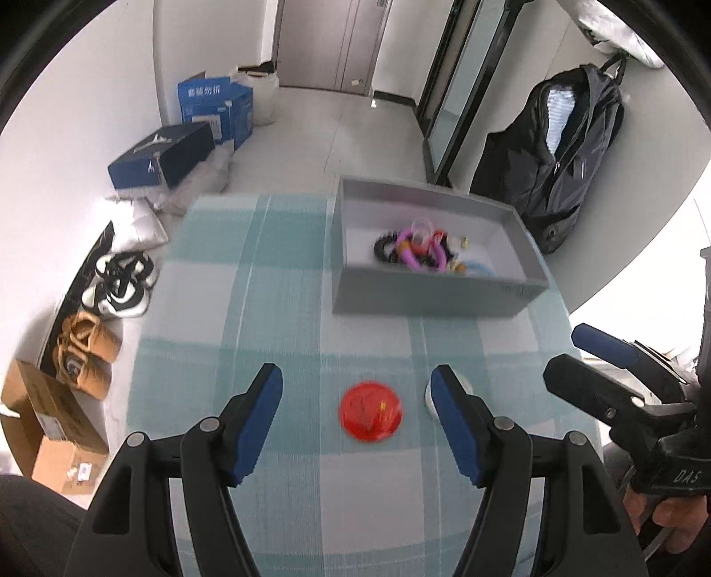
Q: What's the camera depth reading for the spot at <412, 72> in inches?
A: 62.4 inches
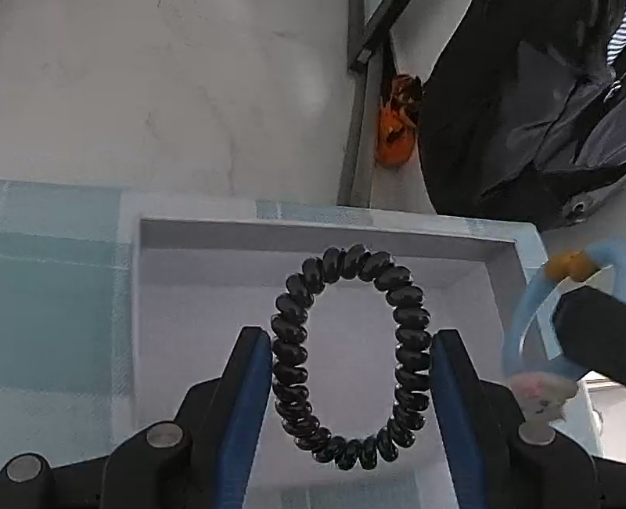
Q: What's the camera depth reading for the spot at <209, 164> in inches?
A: 31.2 inches
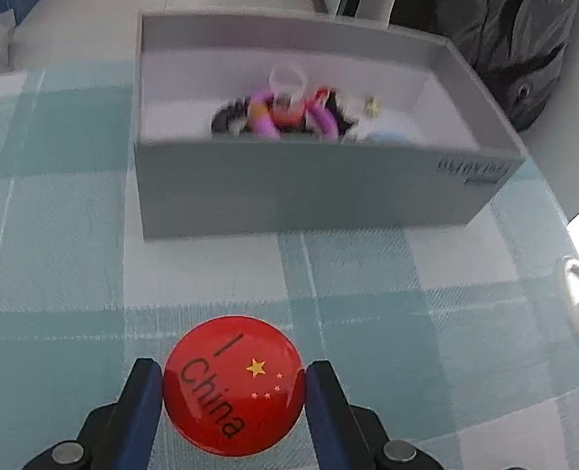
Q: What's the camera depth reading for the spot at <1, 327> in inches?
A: 5.7 inches
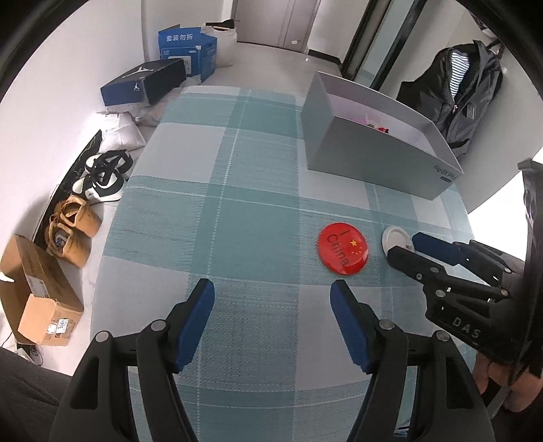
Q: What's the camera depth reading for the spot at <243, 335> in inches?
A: 4.7 inches
